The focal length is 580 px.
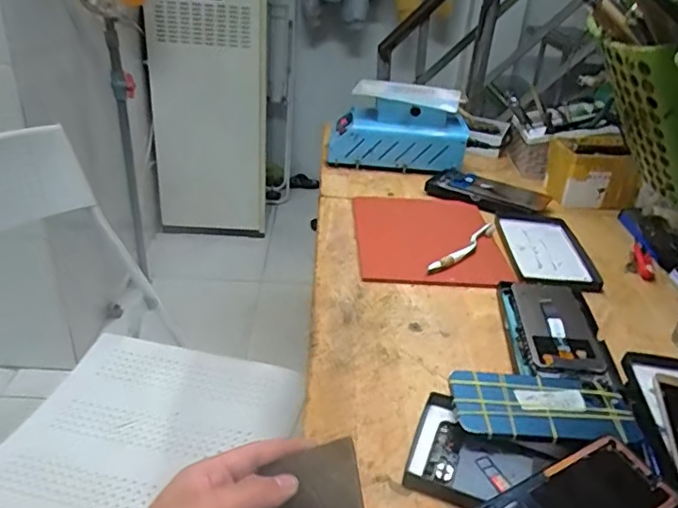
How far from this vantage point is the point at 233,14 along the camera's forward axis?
1399 millimetres

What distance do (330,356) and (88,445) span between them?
1.484ft

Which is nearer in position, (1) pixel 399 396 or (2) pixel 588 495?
(2) pixel 588 495

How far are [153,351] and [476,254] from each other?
1.860ft

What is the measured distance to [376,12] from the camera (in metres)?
1.730

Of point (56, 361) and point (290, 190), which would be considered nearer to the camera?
point (56, 361)

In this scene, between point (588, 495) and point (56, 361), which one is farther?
point (56, 361)

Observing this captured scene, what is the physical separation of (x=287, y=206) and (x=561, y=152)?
1.328 meters

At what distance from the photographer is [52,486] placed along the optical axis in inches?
30.09

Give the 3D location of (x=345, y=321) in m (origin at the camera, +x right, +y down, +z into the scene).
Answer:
(0.007, 0.073, 0.627)

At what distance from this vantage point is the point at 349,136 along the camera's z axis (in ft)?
3.085

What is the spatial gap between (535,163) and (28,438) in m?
0.882

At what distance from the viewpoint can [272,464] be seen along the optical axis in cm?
38.2

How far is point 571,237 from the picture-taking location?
814 mm

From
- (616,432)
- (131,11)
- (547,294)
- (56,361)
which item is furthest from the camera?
(56,361)

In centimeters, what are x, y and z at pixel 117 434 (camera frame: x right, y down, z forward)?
(-32.2, 26.2, 83.8)

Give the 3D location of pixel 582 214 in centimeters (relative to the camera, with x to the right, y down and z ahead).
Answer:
(37.0, -6.1, 87.8)

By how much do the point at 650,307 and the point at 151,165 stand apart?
4.616ft

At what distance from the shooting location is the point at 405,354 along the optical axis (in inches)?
23.28

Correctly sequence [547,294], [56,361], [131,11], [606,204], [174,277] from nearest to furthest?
[547,294] < [606,204] < [131,11] < [56,361] < [174,277]

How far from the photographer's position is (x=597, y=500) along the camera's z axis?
0.429 m

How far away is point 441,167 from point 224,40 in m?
0.797

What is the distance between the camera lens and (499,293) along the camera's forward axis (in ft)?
2.256
